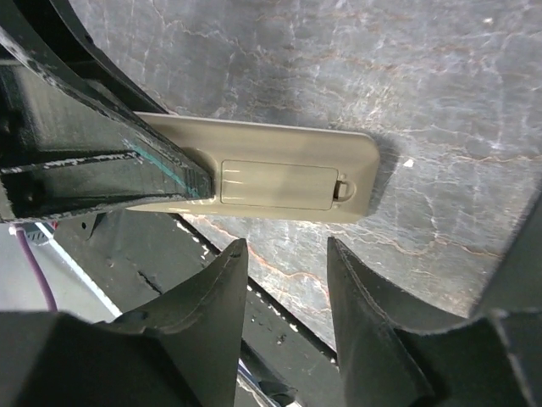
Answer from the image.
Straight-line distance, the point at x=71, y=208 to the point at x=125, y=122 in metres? 0.05
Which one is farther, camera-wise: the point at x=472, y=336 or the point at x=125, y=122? point at x=125, y=122
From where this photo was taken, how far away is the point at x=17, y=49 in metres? 0.12
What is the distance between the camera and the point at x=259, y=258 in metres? 0.25
